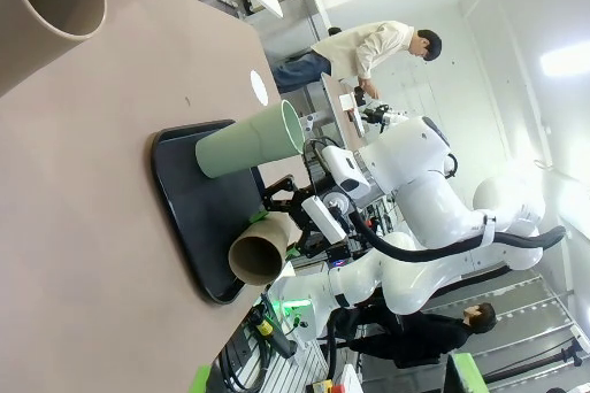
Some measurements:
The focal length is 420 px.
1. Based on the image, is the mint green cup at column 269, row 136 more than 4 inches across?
no
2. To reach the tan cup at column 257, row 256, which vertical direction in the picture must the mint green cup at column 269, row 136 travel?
down
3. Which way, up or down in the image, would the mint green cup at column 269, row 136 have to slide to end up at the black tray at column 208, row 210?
down
